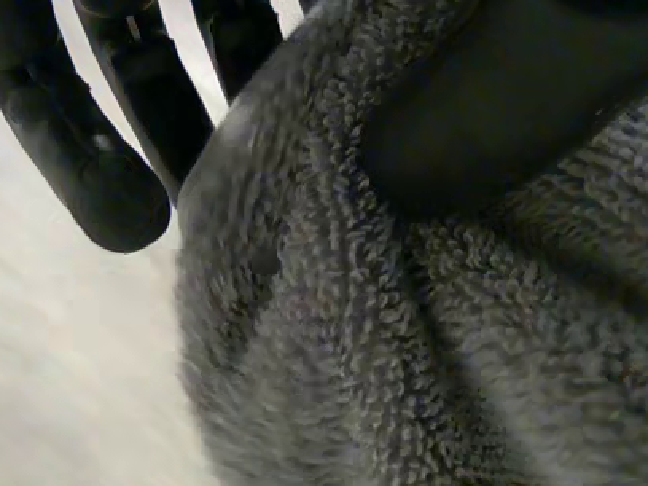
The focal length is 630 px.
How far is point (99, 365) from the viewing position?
609 millimetres

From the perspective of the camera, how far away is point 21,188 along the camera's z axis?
27.08 inches

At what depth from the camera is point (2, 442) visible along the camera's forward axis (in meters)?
0.57

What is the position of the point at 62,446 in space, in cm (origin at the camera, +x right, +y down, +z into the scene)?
(-24.5, 19.1, 57.2)

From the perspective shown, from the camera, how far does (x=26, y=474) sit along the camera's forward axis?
0.56 metres

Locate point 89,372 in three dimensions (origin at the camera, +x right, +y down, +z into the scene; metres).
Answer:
(-0.231, 0.127, 0.606)

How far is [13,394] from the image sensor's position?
59.4 cm

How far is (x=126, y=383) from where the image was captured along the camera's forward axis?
60.2cm

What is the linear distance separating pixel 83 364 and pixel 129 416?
0.07 m

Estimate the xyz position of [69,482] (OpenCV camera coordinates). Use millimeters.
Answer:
(-232, 218, 556)

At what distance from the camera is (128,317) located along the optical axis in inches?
24.81

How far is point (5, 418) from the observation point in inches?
22.97

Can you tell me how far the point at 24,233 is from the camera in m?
0.67
